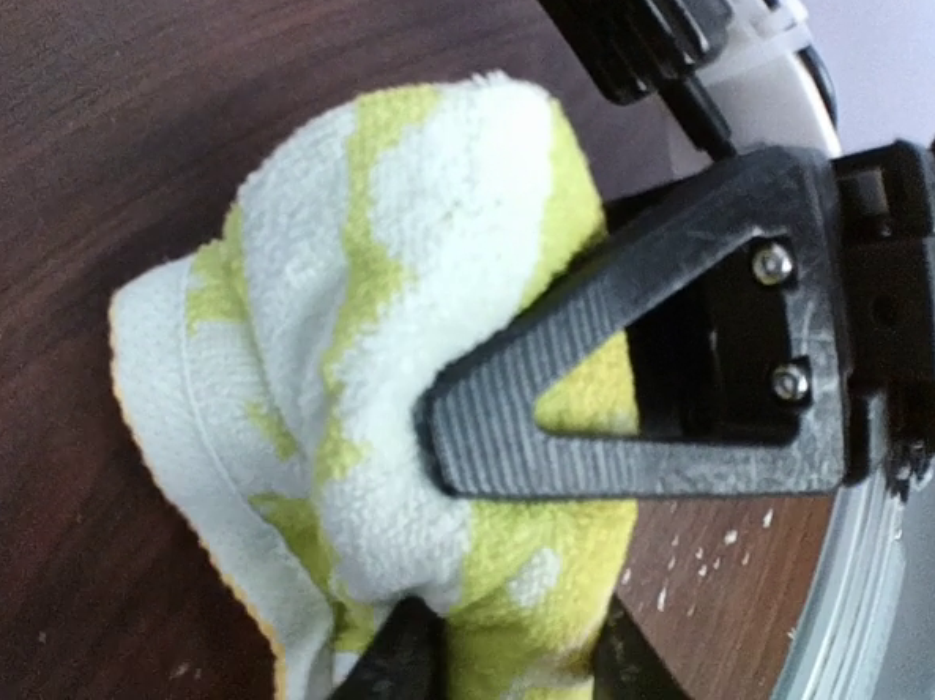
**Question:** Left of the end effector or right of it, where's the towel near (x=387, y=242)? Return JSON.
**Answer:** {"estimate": "left"}

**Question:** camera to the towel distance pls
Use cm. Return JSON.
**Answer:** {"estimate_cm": 6.1}

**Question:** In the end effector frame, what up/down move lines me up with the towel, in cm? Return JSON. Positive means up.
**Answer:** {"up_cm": 7.2}

